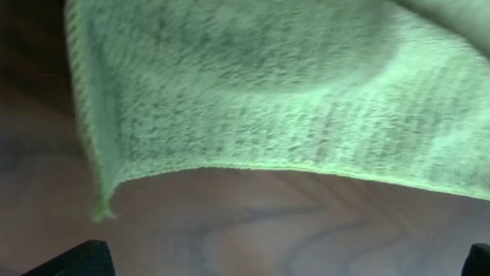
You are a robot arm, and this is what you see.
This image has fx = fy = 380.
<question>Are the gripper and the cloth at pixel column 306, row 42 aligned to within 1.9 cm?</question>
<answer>No</answer>
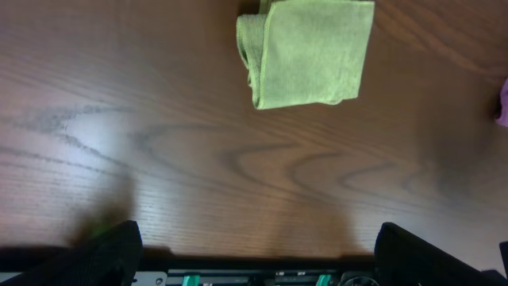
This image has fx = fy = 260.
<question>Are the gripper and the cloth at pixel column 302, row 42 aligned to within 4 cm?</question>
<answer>No</answer>
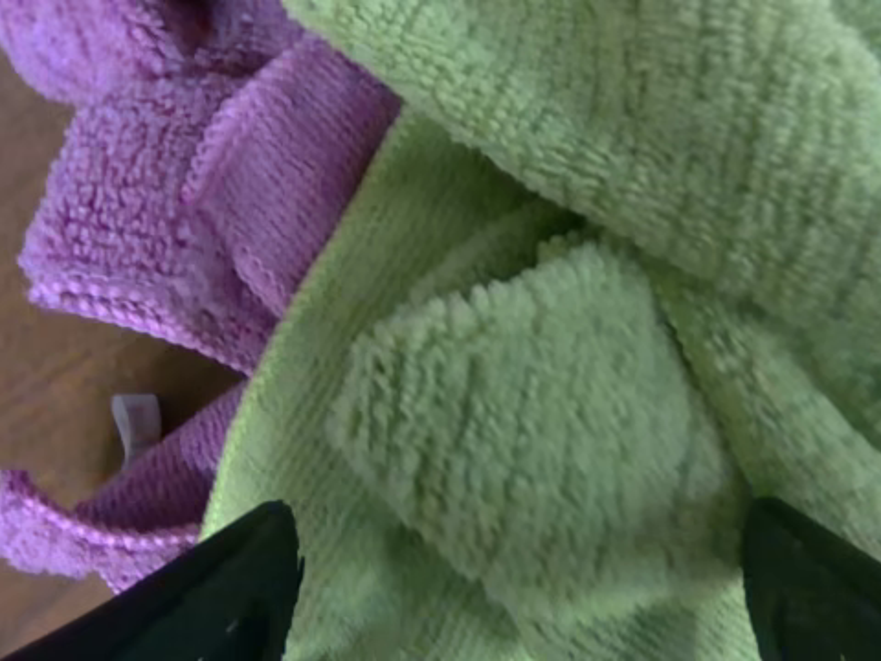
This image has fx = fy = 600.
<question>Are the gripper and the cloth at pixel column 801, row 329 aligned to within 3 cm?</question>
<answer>No</answer>
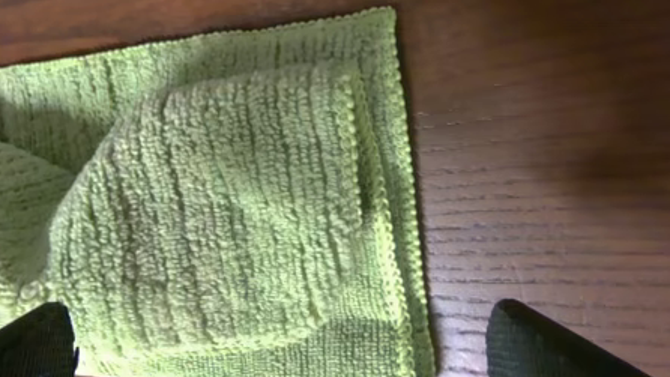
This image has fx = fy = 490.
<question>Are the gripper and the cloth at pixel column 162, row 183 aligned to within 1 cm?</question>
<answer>No</answer>
